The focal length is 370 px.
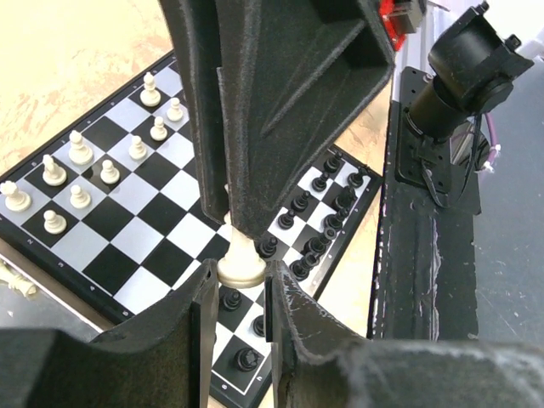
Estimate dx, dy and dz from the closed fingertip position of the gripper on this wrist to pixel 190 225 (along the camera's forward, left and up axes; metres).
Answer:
(0.179, 0.063, 0.007)

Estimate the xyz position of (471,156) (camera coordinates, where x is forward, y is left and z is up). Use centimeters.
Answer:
(45.5, -24.8, 5.9)

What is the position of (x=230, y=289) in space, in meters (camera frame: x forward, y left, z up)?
(0.305, 0.035, -0.071)

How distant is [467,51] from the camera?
1.185ft

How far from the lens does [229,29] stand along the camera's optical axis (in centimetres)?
10.1

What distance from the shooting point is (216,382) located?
10.86 inches

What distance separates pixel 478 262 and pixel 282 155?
367mm

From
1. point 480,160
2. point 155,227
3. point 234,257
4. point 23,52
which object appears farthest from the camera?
point 480,160

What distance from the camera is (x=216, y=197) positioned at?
134mm

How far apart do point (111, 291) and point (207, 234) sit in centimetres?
9.1

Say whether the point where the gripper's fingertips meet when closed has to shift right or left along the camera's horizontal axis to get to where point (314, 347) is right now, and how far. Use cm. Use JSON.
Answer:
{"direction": "right", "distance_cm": 1.8}

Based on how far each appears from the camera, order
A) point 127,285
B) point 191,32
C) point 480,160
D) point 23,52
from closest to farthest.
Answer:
point 191,32 → point 127,285 → point 23,52 → point 480,160

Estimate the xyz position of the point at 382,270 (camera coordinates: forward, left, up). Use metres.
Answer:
(0.373, -0.112, -0.068)

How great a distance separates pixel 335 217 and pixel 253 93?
0.25m

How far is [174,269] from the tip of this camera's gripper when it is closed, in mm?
176

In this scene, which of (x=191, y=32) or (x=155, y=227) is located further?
(x=155, y=227)

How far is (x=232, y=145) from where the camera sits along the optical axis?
0.11m

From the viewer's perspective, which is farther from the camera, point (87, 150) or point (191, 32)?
point (87, 150)

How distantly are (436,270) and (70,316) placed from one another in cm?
34.6

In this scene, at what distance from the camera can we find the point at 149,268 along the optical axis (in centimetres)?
30.0

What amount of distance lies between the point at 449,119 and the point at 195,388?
16.44 inches

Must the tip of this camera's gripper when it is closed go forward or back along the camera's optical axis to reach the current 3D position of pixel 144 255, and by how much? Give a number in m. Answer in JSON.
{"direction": "forward", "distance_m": 0.157}

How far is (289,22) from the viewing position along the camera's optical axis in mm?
111

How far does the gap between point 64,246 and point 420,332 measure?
0.33 meters

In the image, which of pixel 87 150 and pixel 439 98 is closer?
pixel 87 150

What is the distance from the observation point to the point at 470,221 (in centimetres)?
42.6

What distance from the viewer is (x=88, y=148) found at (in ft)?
1.08
